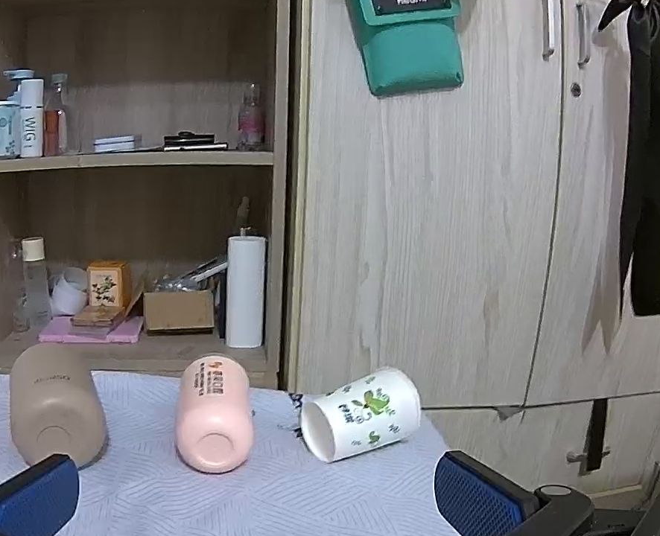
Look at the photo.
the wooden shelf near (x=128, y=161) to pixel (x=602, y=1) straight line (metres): 0.775
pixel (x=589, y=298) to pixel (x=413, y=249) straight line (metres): 0.327
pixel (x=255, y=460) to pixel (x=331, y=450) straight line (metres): 0.062
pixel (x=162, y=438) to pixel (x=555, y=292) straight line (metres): 0.641
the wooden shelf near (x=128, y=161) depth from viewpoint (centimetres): 74.2
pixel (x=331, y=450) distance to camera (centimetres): 42.3
